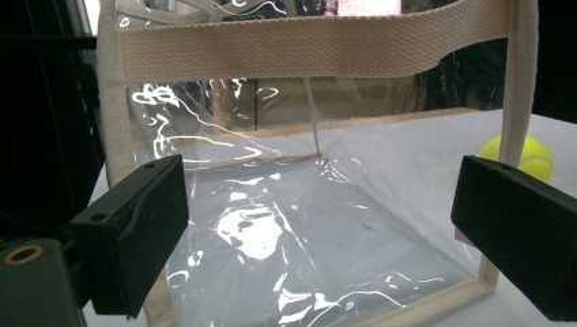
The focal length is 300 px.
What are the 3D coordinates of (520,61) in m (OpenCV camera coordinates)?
(0.108, -0.047, 0.137)

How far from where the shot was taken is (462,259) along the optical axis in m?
0.231

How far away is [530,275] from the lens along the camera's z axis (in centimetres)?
7.3

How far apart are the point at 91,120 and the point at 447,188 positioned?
1.250 m

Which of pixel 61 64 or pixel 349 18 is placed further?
pixel 61 64

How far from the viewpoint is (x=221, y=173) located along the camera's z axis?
14.01 inches

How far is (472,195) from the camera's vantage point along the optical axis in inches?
3.60

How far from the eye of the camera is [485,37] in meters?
0.132

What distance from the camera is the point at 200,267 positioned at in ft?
0.712

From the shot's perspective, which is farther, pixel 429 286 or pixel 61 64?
pixel 61 64

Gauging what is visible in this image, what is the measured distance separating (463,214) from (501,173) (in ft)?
0.066

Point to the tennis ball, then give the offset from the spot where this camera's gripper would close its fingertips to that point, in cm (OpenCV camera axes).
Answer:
[538,153], offset (23.4, -1.8, 17.2)

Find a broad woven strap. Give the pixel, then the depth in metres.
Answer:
(313, 45), 0.125 metres

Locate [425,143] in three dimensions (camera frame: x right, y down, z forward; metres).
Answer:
(0.217, -0.032, 0.468)

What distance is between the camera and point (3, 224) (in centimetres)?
107.0

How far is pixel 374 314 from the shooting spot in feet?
0.604

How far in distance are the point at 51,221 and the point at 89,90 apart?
0.552 meters

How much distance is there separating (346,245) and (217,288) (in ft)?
0.347

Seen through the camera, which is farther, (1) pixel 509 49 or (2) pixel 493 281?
(2) pixel 493 281
